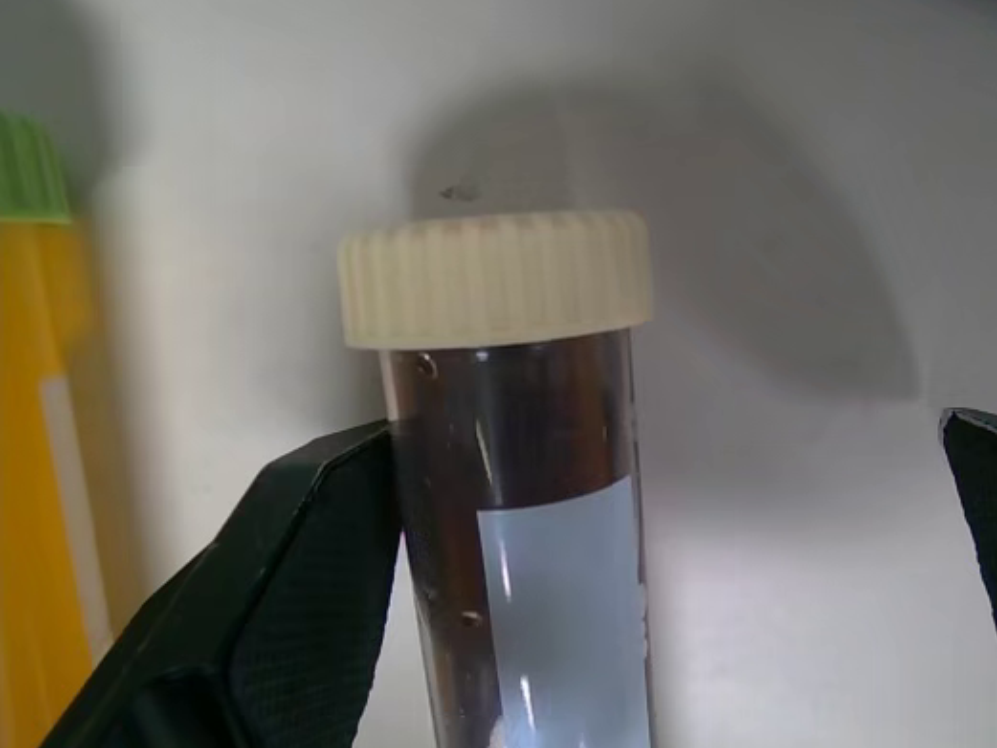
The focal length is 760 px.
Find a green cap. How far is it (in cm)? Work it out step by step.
Pixel: (31, 176)
Endpoints: (35, 125), (35, 220)
Size in the image = 220 - 125 = 95 px
Physical size ~ 1.0 cm
Distance = focal length * physical size / size in the image = 760 * 1.0 / 95 = 8.0 cm
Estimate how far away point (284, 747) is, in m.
0.063
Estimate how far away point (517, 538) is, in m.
0.079
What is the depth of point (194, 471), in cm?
10.3
